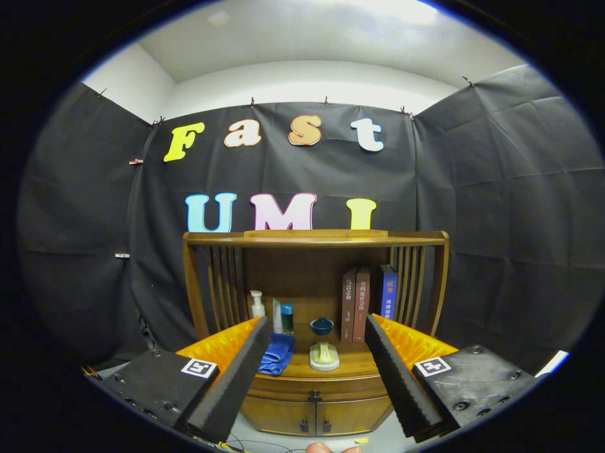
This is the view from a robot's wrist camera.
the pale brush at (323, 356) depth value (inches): 16.5
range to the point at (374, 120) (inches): 44.0
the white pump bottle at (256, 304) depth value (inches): 23.3
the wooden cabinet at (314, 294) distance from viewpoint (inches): 27.2
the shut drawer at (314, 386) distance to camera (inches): 13.4
